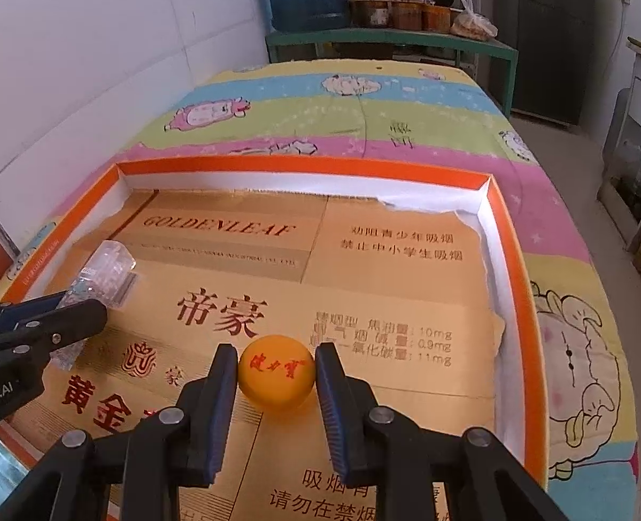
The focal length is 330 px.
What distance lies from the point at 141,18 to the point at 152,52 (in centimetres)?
6.5

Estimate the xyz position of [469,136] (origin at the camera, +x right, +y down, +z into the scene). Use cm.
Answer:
(16.2, -13.1, 30.7)

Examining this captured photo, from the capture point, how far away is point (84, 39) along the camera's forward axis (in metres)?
0.257

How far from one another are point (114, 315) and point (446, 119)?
0.375 meters

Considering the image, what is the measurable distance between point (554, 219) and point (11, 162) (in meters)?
0.497

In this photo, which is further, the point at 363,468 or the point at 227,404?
the point at 227,404

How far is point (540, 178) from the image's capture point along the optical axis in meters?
0.254

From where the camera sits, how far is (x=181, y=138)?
337mm

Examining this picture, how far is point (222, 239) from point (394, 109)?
0.272 meters

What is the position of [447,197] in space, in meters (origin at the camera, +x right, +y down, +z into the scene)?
(0.087, -0.043, 0.208)

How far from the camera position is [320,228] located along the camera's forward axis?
0.208 meters

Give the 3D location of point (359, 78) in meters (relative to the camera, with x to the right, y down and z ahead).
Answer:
(0.068, -0.280, 0.451)

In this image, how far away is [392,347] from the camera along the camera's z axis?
5.74 inches

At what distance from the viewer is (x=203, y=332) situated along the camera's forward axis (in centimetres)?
15.6

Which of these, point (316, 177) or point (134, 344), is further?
point (316, 177)

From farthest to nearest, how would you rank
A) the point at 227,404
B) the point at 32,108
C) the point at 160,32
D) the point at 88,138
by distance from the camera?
the point at 160,32 → the point at 88,138 → the point at 32,108 → the point at 227,404

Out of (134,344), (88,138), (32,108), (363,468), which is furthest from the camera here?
(88,138)

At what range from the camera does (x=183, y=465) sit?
0.190ft

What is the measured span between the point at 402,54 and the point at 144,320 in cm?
181.9

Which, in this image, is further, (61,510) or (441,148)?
(441,148)

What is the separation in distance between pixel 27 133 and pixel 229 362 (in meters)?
0.339

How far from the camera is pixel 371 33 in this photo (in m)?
0.823

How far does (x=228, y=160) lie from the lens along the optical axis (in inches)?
8.87
